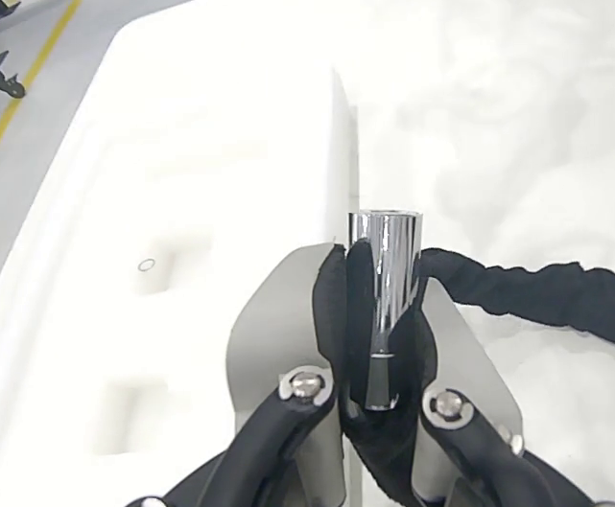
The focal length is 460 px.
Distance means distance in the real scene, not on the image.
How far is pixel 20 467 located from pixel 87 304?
9.3 centimetres

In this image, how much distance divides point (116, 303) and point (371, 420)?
216 mm

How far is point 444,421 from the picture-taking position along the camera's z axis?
76 mm

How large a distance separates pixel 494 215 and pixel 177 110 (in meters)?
0.242

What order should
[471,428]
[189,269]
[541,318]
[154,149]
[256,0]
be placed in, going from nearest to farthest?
[471,428] → [541,318] → [189,269] → [154,149] → [256,0]

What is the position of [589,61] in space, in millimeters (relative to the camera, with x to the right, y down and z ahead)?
(196, -136, 302)

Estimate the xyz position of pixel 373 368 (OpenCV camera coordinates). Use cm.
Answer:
(1.5, 2.7, 10.6)

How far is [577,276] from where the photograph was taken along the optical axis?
205mm

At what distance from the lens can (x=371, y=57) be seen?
38.7 cm

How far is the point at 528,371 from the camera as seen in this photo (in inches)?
7.97

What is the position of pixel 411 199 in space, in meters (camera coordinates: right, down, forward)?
(0.065, -0.034, 0.287)

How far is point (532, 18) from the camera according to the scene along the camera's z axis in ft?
1.142

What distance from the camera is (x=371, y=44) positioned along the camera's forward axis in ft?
1.305

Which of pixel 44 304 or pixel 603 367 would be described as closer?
pixel 603 367

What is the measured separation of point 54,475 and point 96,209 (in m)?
0.175

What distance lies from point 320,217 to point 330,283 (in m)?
0.154

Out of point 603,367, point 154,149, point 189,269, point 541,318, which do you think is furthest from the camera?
point 154,149

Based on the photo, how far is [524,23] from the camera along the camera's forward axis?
348 mm

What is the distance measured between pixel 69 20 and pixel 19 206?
4.868 ft

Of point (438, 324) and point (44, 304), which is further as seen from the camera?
point (44, 304)

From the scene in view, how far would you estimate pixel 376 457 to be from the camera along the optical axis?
0.105m

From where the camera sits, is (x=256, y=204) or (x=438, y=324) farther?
(x=256, y=204)

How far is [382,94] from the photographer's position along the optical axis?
0.356m
